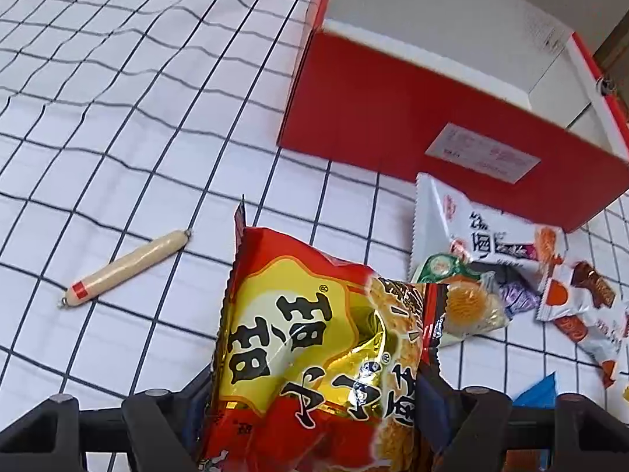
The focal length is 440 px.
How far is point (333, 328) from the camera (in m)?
0.128
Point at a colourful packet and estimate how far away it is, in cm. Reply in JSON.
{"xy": [320, 349], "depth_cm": 12.6}
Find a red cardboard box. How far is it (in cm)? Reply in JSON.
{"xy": [424, 67], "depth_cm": 22.8}
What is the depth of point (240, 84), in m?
0.331
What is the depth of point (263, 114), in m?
0.322
